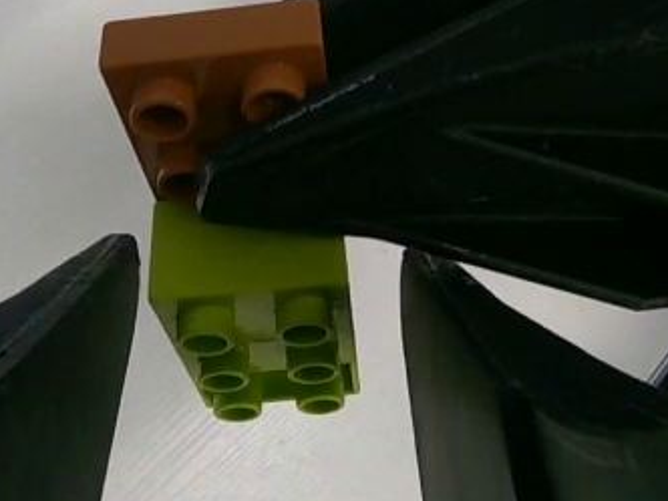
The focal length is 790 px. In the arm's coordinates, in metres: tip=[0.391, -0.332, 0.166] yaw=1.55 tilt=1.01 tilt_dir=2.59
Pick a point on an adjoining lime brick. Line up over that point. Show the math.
Adjoining lime brick: at (256, 324)
Spot straight below the gripper: (18, 195)
Offset right in the picture ~ -0.016 m (measured in the arm's xy plane; from this camera angle, the point appears right of the landing spot)
Offset up in the picture ~ -0.006 m
Picture right, in the arm's axes = (cos(yaw), sin(yaw)) = (cos(1.55), sin(1.55)) = (0.021, 1.000)
Picture up, in the arm's axes = (-sin(yaw), cos(yaw)) = (-1.000, 0.021)
Move = offset right * picture right + offset up * picture up = -0.016 * (0.021, 1.000) + (-0.006) * (-1.000, 0.021) = (0.006, -0.016) m
Target = tip + move = (0.391, -0.332) + (0.006, -0.016) = (0.397, -0.348) m
Distance to move = sqrt(0.006**2 + (-0.016)**2) = 0.017 m
Lined up before moving (within 0.02 m)? 0.017 < 0.02, so yes
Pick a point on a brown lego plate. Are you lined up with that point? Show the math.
Brown lego plate: at (212, 63)
Spot straight below the gripper: (18, 195)
Offset right in the picture ~ -0.030 m (measured in the arm's xy plane; from this camera angle, the point appears right of the landing spot)
Offset up in the picture ~ 0.033 m
Picture right, in the arm's axes = (cos(yaw), sin(yaw)) = (cos(1.55), sin(1.55)) = (0.021, 1.000)
Picture up, in the arm's axes = (-sin(yaw), cos(yaw)) = (-1.000, 0.021)
Move = offset right * picture right + offset up * picture up = -0.030 * (0.021, 1.000) + 0.033 * (-1.000, 0.021) = (-0.034, -0.029) m
Target = tip + move = (0.391, -0.332) + (-0.034, -0.029) = (0.357, -0.361) m
Distance to move = sqrt((-0.034)**2 + (-0.029)**2) = 0.045 m
Lined up (within 0.02 m)? 0.045 >= 0.02, so no
